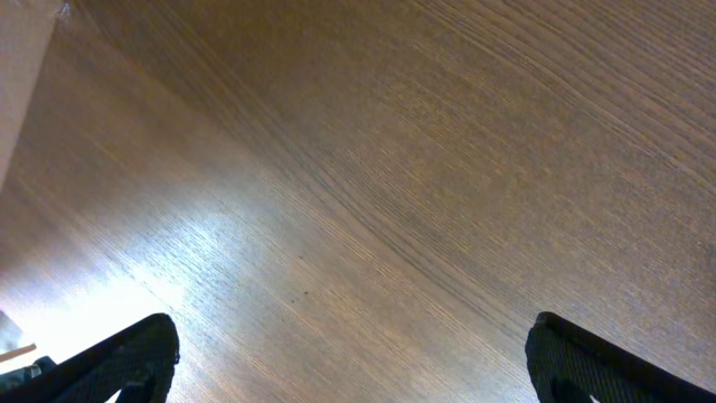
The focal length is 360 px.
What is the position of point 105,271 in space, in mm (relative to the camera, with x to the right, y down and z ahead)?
(-281, 76, 398)

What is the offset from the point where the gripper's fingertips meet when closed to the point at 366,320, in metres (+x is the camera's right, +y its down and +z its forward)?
(0.007, 0.069, 0.222)

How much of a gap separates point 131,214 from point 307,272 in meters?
0.203

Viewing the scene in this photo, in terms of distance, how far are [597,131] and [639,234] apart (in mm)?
77

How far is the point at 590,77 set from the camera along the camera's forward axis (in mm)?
246

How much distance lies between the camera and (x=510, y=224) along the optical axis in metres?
0.273

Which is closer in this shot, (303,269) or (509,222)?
(509,222)

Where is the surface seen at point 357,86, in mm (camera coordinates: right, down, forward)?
(-2, -93, 292)

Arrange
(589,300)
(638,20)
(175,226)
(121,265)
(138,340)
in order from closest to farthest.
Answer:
(138,340) < (638,20) < (589,300) < (175,226) < (121,265)

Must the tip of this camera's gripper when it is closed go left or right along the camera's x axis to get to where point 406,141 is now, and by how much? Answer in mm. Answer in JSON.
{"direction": "right", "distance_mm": 38}

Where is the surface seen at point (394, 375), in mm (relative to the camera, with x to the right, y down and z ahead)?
(31, 151, 318)

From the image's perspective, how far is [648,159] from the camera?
0.797 feet

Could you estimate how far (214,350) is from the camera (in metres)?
0.370

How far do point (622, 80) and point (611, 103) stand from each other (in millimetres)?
16

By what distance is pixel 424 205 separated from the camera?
11.40 inches

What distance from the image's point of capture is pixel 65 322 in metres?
0.429

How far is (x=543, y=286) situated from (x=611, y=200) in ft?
0.253

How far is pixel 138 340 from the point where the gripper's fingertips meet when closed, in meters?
0.050

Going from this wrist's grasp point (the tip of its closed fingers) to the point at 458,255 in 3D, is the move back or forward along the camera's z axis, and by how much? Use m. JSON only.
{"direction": "forward", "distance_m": 0.192}

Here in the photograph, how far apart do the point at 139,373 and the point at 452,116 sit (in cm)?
25.1

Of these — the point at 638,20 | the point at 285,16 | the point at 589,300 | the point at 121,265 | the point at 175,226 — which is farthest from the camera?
the point at 121,265

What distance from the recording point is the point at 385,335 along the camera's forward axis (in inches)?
12.39

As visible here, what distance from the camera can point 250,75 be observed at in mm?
317

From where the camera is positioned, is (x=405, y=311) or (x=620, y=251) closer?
(x=620, y=251)

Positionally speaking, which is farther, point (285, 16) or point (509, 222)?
point (285, 16)

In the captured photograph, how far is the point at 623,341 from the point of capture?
26.2cm

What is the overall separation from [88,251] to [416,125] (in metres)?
0.383
